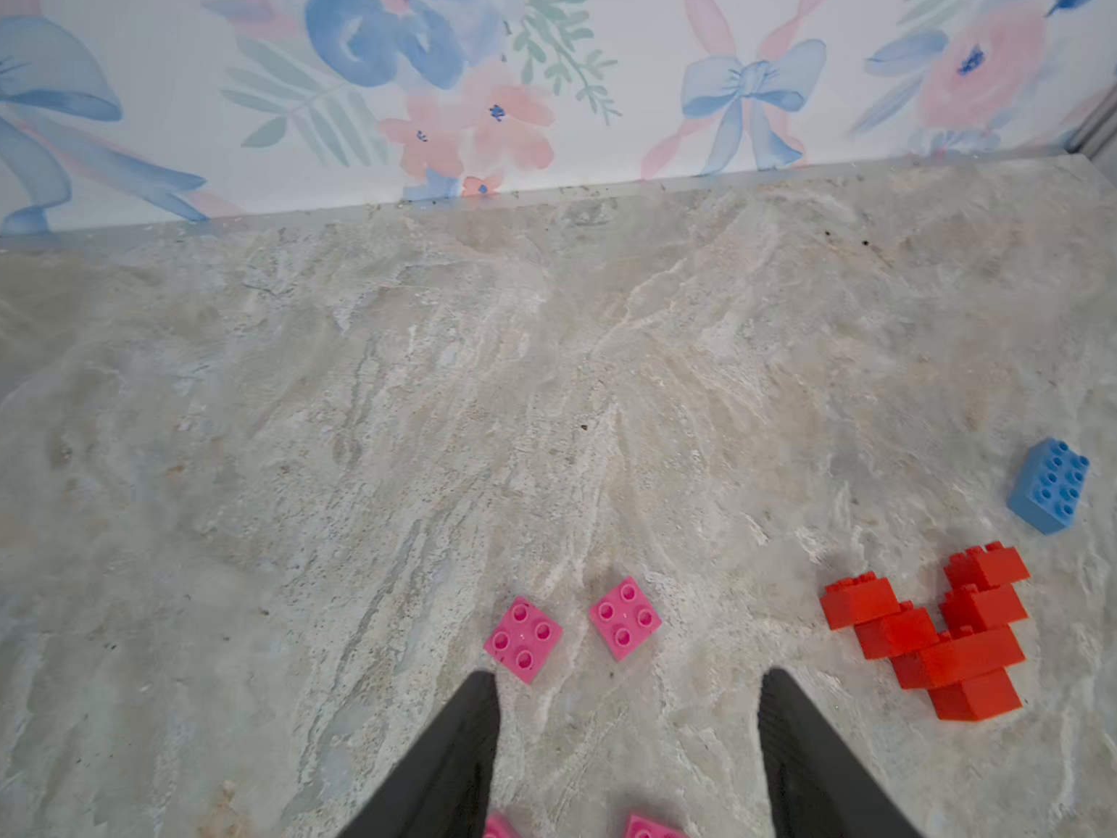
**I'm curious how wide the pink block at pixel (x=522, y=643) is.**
3.2 centimetres

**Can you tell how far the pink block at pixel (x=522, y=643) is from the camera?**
26.8 centimetres

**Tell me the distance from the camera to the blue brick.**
35.6 centimetres

